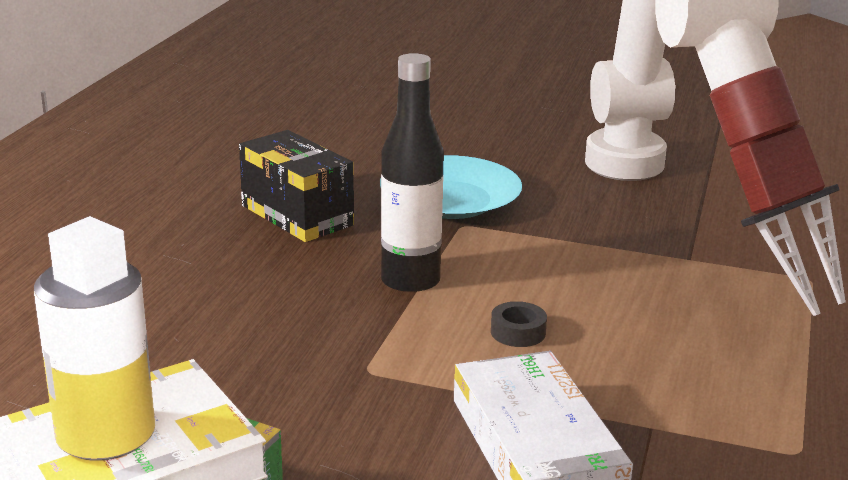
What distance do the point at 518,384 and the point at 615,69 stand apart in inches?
21.80

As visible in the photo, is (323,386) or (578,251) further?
(578,251)

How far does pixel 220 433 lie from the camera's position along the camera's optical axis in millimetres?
835

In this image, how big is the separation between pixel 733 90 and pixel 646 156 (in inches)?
17.18

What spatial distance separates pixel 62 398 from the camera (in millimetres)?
784

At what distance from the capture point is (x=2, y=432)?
83.2cm

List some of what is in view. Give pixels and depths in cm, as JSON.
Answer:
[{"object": "can", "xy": [96, 366], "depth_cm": 77.0}, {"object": "cube", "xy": [88, 255], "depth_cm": 74.7}]

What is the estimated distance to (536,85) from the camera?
1.769 meters

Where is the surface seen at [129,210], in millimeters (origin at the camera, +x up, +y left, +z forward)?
(33, 329, 1371)

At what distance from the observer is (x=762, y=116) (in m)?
1.014

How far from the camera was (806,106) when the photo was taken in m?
3.946

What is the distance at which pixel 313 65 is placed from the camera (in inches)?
71.99

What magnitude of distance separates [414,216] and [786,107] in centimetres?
36.0

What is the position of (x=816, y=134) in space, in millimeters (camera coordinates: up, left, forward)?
(321, -1193, 3729)

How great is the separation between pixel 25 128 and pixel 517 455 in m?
0.935

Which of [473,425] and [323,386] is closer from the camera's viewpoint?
[473,425]

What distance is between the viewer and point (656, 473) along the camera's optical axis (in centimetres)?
222.0

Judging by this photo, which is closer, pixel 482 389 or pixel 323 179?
pixel 482 389
